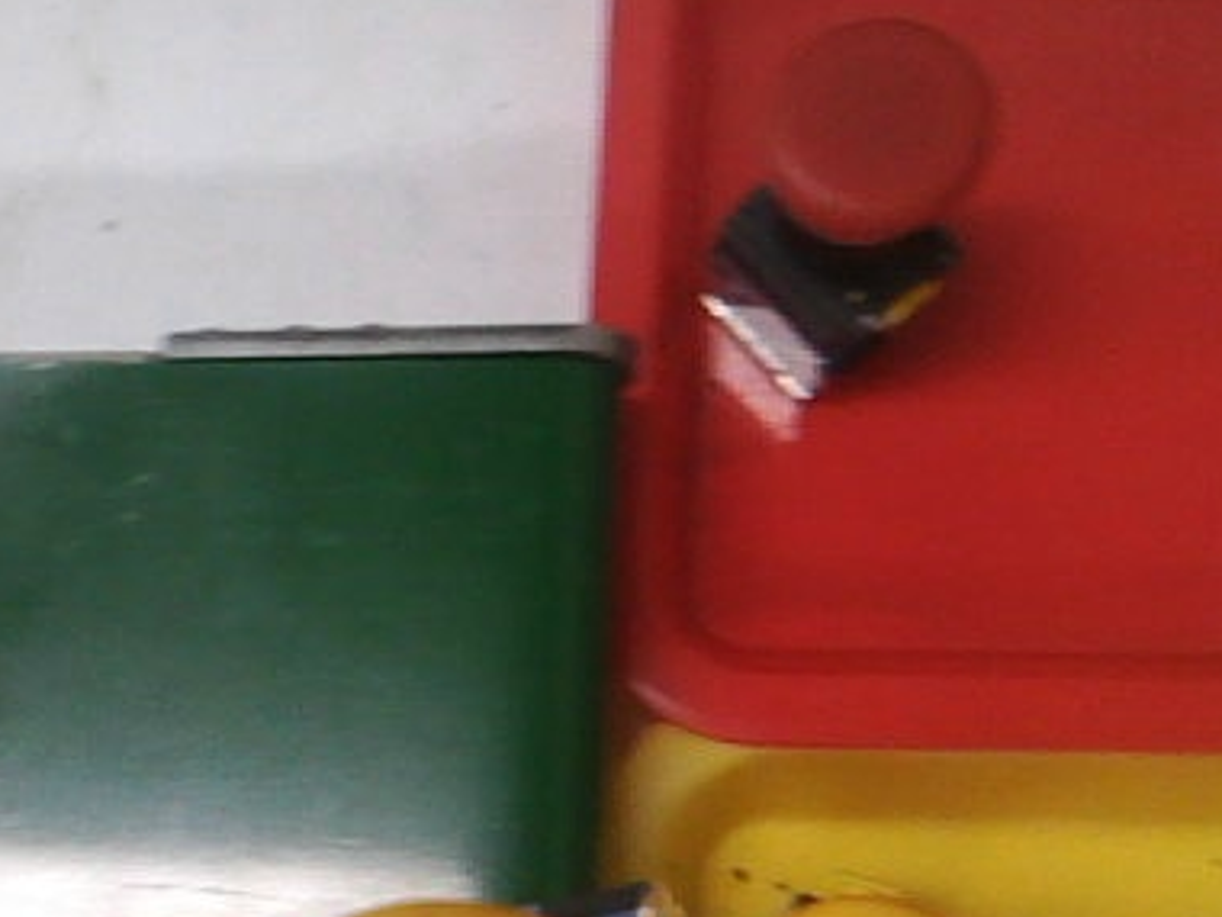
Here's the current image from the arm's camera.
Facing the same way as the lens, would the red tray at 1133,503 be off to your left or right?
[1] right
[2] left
1
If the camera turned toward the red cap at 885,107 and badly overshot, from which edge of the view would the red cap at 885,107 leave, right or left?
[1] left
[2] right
1
